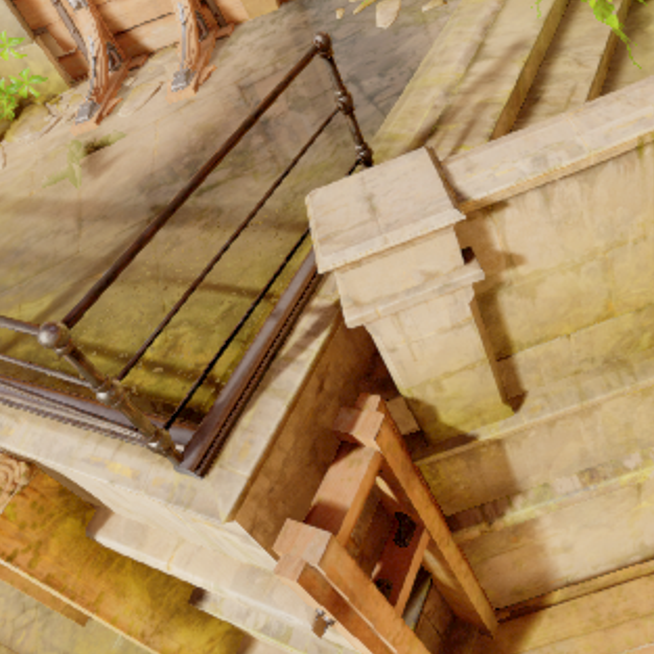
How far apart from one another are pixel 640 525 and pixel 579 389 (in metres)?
1.84

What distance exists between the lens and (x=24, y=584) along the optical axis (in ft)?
28.6

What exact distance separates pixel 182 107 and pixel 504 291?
3.89 metres

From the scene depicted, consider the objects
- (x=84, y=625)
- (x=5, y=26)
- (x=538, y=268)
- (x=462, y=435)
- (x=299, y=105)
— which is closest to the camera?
(x=538, y=268)

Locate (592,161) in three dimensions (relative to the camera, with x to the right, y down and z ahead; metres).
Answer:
(1.13, -0.71, 2.72)

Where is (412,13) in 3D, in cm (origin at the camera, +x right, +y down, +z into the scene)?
(75, -272, 551)

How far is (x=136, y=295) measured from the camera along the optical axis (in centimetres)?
425

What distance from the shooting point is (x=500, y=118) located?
4.03 meters

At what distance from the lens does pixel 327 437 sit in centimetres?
363

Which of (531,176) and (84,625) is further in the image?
(84,625)

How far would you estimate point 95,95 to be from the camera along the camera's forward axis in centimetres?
652

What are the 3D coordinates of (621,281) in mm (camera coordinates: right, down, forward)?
(1489, -241, 3277)

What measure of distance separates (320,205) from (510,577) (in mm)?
3559

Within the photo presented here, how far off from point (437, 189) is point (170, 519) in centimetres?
226

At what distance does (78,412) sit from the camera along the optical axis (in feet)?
10.7

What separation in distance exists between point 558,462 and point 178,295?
2516 millimetres

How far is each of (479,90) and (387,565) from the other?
3.02m

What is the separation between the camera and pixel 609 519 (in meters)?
4.75

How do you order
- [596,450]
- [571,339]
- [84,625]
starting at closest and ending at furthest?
1. [571,339]
2. [596,450]
3. [84,625]

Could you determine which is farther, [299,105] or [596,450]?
[299,105]

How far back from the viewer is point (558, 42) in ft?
15.3

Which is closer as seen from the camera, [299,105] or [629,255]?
[629,255]

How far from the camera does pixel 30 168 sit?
245 inches
